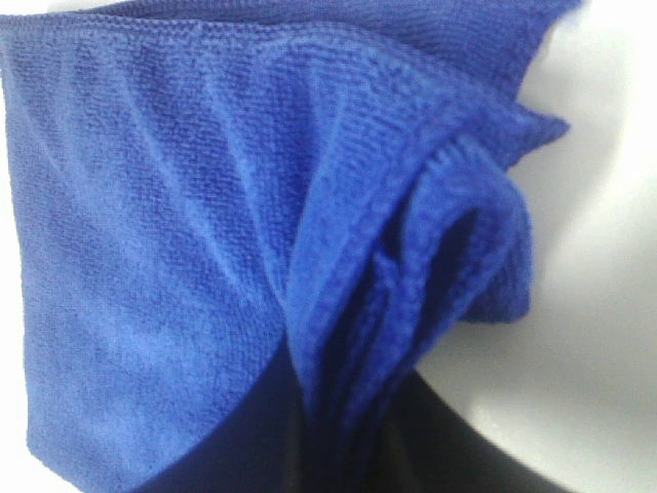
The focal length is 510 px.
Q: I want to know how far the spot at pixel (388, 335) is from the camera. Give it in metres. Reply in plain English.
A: From the lens, the spot at pixel (388, 335) is about 0.090 metres away.
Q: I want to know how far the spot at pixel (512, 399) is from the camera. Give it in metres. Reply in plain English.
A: From the lens, the spot at pixel (512, 399) is about 0.104 metres away.
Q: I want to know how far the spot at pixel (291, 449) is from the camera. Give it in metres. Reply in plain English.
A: From the lens, the spot at pixel (291, 449) is about 0.071 metres away.
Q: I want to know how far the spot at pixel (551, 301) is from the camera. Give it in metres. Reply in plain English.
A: From the lens, the spot at pixel (551, 301) is about 0.096 metres away.
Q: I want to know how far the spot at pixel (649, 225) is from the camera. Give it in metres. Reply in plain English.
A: From the lens, the spot at pixel (649, 225) is about 0.085 metres away.
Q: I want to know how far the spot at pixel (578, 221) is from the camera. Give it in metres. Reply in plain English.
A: From the lens, the spot at pixel (578, 221) is about 0.091 metres away.
